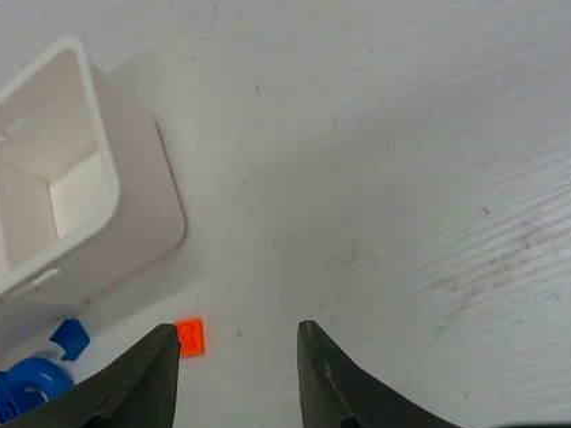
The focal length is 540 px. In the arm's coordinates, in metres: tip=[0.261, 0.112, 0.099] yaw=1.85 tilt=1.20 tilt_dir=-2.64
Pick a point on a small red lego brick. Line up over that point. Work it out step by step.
Small red lego brick: pixel (191, 331)
Where the gripper would land: (345, 356)
Error right in the picture ≈ -0.073 m
Error up in the picture ≈ 0.016 m
Picture right, in the arm's axes = (cos(yaw), sin(yaw)) = (cos(1.85), sin(1.85)) = (-0.276, 0.961)
Picture up, in the arm's axes = (-sin(yaw), cos(yaw)) = (-0.961, -0.276)
Move = error right · picture right + error up · picture up = -0.073 · (-0.276, 0.961) + 0.016 · (-0.961, -0.276) = (0.005, -0.075) m
New position = tip + move = (0.261, 0.112) + (0.005, -0.075) = (0.266, 0.037) m
Distance to move = √(0.005² + (-0.075)²) = 0.075 m
Lined up before moving (within 0.02 m)? 0.075 ≥ 0.02, so no
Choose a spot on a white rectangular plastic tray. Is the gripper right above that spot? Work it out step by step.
White rectangular plastic tray: pixel (45, 199)
Where the gripper would land: (345, 356)
Error right in the picture ≈ -0.167 m
Error up in the picture ≈ 0.097 m
Picture right, in the arm's axes = (cos(yaw), sin(yaw)) = (cos(1.85), sin(1.85)) = (-0.276, 0.961)
Picture up, in the arm's axes = (-sin(yaw), cos(yaw)) = (-0.961, -0.276)
Move = error right · picture right + error up · picture up = -0.167 · (-0.276, 0.961) + 0.097 · (-0.961, -0.276) = (-0.047, -0.187) m
New position = tip + move = (0.261, 0.112) + (-0.047, -0.187) = (0.214, -0.075) m
Distance to move = √((-0.047)² + (-0.187)²) = 0.193 m
Lined up (within 0.02 m)? 0.193 ≥ 0.02, so no
